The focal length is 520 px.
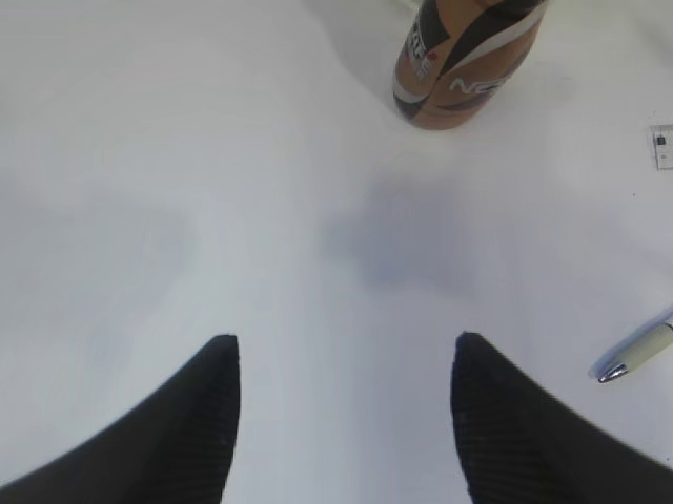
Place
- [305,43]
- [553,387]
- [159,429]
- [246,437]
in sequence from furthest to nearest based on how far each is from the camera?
[305,43] > [553,387] > [246,437] > [159,429]

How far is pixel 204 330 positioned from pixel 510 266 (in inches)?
7.21

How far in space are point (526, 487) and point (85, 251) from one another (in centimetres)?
27.0

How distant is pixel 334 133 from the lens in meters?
0.317

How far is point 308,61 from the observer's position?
1.062 feet

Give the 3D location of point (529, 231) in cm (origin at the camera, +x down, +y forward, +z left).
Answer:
(-0.2, 31.9, -11.8)

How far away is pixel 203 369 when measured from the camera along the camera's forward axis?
3.88 inches

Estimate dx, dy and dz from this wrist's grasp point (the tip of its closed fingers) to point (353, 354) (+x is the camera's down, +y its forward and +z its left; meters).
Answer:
(0.036, 0.173, -0.007)

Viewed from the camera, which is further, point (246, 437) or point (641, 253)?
point (641, 253)

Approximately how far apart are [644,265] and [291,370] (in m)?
0.225

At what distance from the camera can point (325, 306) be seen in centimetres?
29.7

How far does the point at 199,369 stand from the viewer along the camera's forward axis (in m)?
0.099

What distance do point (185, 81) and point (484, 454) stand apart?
28.0cm

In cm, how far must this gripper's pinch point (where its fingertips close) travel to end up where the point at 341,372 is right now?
17.6

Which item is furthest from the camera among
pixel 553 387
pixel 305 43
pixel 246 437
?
pixel 305 43

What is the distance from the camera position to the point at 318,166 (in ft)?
1.023

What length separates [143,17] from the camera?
0.317m

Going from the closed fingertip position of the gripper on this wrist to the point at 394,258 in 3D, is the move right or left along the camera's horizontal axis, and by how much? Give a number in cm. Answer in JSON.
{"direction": "right", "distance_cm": 3.2}

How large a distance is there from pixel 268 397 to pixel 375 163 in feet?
0.492

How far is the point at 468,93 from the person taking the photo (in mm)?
267

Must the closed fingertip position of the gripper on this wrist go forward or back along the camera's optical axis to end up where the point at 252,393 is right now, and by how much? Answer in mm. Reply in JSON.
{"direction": "forward", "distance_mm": 163}

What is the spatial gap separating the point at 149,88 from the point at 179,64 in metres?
0.023

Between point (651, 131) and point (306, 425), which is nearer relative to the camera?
point (306, 425)

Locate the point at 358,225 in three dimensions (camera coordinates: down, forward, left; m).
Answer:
(-0.006, 0.308, -0.012)

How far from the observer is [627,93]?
345mm

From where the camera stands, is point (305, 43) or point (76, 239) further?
point (305, 43)

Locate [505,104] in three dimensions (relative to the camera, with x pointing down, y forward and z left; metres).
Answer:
(-0.084, 0.334, -0.108)
